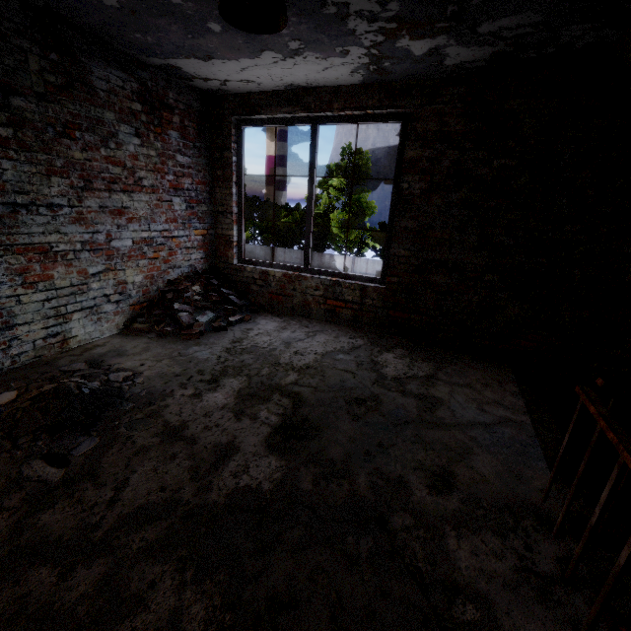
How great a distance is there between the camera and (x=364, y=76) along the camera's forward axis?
371 cm

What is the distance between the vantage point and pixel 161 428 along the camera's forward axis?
2.44 m

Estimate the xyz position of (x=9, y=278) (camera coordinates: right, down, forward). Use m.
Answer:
(-2.87, -0.35, 2.96)

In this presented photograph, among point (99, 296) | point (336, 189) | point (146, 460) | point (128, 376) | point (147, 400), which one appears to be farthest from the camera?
point (336, 189)

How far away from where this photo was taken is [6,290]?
9.70 ft

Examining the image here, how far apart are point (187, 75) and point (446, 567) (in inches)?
217

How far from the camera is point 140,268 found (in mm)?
4215

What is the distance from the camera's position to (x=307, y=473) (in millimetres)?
2121

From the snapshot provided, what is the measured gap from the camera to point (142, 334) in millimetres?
4051

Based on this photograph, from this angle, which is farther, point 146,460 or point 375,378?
point 375,378

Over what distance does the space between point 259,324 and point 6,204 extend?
293cm

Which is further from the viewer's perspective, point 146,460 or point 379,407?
point 379,407

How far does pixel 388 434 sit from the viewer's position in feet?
8.39

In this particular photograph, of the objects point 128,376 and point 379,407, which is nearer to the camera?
point 379,407

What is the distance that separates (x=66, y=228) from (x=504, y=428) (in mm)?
4698

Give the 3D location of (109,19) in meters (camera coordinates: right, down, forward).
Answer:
(-1.88, -2.71, 2.89)

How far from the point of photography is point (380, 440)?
248 centimetres

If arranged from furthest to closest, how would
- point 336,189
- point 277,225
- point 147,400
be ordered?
1. point 277,225
2. point 336,189
3. point 147,400

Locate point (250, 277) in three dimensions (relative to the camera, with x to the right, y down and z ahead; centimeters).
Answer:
(-109, -64, 534)

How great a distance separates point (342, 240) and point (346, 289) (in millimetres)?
17407

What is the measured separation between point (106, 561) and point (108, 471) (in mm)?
618

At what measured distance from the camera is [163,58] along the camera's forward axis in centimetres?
363

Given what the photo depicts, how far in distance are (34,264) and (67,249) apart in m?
0.35
